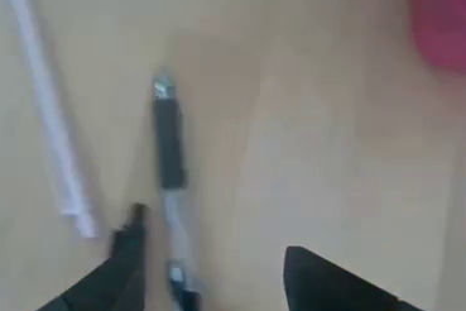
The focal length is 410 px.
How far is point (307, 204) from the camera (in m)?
0.176
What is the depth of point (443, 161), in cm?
18.2
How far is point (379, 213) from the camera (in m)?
0.177
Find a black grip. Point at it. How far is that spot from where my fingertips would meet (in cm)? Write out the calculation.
Where the fingertips would meet: pixel (216, 270), depth ≈ 10.9 cm
Black grip: pixel (167, 106), depth ≈ 17.7 cm
Ahead = object depth - fingertip depth = 17.7 - 10.9 = 6.8 cm
Right of the fingertips ≈ -1.5 cm
Down from the fingertips ≈ -5.9 cm
Total distance = √(ahead² + right² + down²) = √(6.8² + (-1.5)² + (-5.9)²) = 9.1 cm
